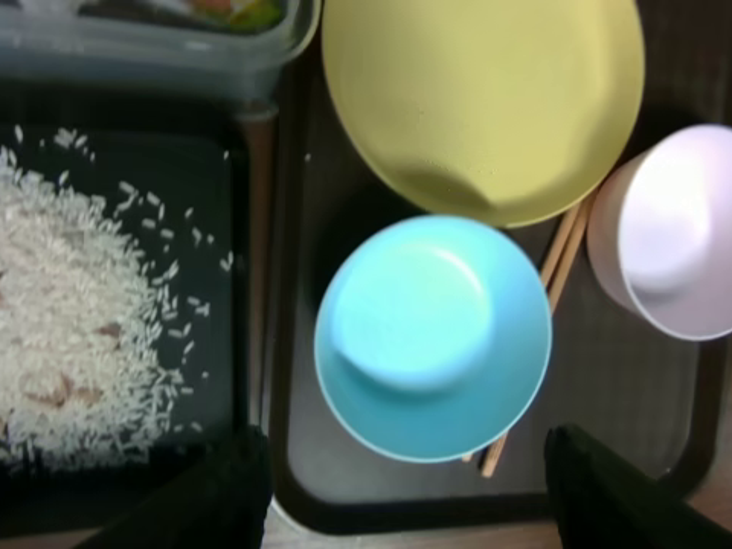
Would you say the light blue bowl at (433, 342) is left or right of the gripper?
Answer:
Right.
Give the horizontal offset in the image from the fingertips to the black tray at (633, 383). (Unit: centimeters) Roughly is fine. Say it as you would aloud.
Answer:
Right fifteen centimetres.
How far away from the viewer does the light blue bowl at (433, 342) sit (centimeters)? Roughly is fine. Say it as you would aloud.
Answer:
Twenty-eight centimetres.
